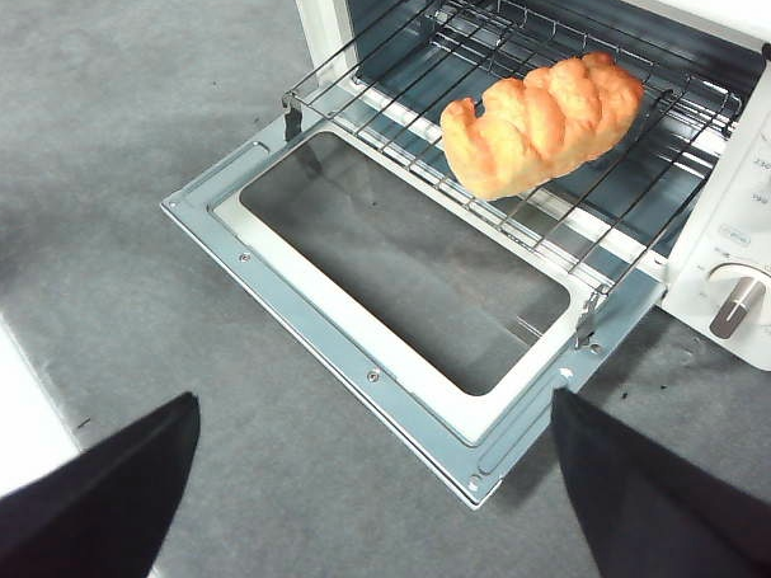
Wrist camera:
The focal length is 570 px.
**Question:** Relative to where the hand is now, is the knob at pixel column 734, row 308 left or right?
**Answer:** right

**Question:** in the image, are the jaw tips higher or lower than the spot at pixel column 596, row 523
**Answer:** higher

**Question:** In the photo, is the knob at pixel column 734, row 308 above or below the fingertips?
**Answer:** above

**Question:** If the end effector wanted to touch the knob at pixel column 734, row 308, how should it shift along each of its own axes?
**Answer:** right by 16.3 cm, down by 3.8 cm, forward by 13.3 cm

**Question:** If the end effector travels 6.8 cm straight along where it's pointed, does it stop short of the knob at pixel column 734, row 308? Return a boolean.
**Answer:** true

